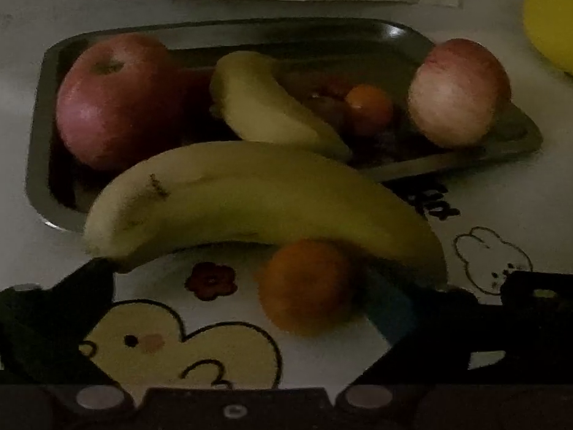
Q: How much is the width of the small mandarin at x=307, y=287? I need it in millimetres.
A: From the image, the width of the small mandarin at x=307, y=287 is estimated at 32 mm.
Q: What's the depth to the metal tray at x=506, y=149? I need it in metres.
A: The metal tray at x=506, y=149 is at a depth of 0.242 m.
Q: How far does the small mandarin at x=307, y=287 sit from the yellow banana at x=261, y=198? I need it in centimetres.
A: The straight-line distance between the yellow banana at x=261, y=198 and the small mandarin at x=307, y=287 is 3.6 cm.
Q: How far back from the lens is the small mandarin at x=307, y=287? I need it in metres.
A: The distance from the camera to the small mandarin at x=307, y=287 is 0.143 m.
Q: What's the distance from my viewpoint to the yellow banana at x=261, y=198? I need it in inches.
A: From where the picture was taken, the yellow banana at x=261, y=198 is about 6.4 in away.
